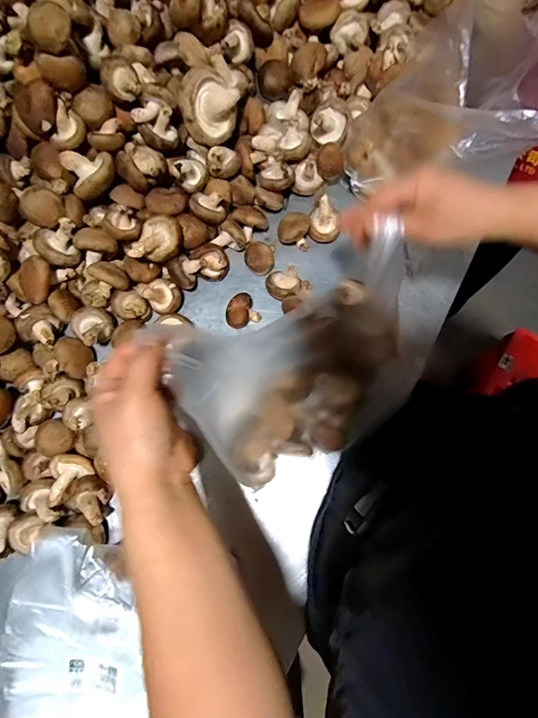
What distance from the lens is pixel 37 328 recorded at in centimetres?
45.9

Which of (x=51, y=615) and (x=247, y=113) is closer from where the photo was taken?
(x=51, y=615)

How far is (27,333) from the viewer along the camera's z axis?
45.9 centimetres

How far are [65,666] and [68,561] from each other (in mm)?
108

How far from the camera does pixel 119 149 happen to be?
438mm

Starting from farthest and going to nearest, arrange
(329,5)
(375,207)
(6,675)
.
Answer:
(329,5)
(6,675)
(375,207)

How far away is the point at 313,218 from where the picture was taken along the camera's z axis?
0.514 meters

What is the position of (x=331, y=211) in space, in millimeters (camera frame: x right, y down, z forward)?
(82, -194, 506)

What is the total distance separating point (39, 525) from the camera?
1.357 feet

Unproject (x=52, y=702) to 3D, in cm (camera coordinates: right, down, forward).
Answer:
(-22.1, 35.0, 39.2)

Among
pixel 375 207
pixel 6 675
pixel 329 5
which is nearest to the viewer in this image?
pixel 375 207

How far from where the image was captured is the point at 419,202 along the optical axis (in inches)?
12.58

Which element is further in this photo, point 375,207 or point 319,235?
point 319,235

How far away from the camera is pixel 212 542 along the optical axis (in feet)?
0.835

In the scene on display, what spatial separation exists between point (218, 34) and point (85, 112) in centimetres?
19.9

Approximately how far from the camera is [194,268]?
1.575ft

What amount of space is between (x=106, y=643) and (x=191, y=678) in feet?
0.806

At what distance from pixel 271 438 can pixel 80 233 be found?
0.327m

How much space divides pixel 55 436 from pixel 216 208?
1.057 feet

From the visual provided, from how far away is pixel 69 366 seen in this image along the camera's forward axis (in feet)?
1.458

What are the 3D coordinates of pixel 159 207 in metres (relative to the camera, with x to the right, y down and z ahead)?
(-0.129, -0.178, 0.454)

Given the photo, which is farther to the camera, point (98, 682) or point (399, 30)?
point (399, 30)

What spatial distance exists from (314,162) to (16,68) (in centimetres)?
35.1
